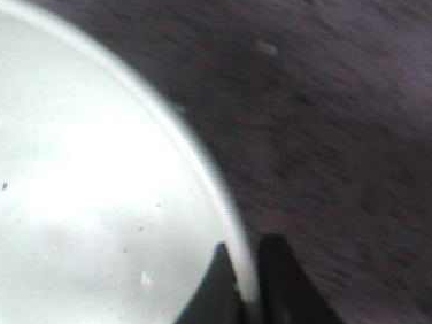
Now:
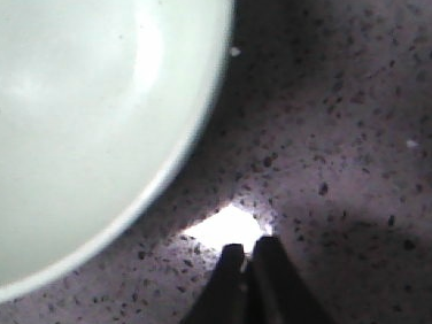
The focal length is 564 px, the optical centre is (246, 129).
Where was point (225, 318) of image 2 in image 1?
on the gripper
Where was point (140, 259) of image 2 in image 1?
out of view
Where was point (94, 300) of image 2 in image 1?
out of view
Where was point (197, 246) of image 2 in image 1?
out of view
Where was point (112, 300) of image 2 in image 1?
out of view
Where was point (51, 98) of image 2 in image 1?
out of view
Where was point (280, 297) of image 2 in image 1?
on the gripper
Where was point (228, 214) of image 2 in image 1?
out of view
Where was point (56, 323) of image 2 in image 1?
out of view
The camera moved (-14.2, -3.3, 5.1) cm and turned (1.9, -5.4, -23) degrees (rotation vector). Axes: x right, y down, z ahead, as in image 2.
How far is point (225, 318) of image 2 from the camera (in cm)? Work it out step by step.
Match in image 1: it moves with the camera, so can't triangulate
Depth ≈ 8.3 cm
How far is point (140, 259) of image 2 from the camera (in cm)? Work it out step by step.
Match in image 1: out of view, so can't triangulate
Depth ≈ 16.6 cm
